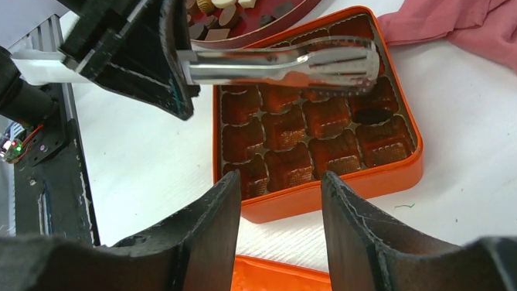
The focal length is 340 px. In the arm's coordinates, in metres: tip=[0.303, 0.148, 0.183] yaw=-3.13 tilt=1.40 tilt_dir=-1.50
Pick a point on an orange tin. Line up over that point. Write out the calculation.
Orange tin: pixel (290, 135)
Where the gripper would land: (347, 250)
Error right in the picture ≈ -0.047 m
Error up in the picture ≈ 0.119 m
Picture right, in the arm's axes = (cos(yaw), sin(yaw)) = (cos(-3.13), sin(-3.13)) = (-1.000, -0.012)
Picture up, in the arm's axes = (-sin(yaw), cos(yaw)) = (0.012, -1.000)
Move = error right × picture right + error up × picture up = -0.047 × (-1.000, -0.012) + 0.119 × (0.012, -1.000) = (0.048, -0.118) m
Goal = tip + move = (0.303, 0.148) + (0.048, -0.118) = (0.351, 0.030) m
Distance to move = √(0.048² + (-0.118)²) = 0.127 m
Lined up already (within 0.02 m)? 0.127 ≥ 0.02, so no
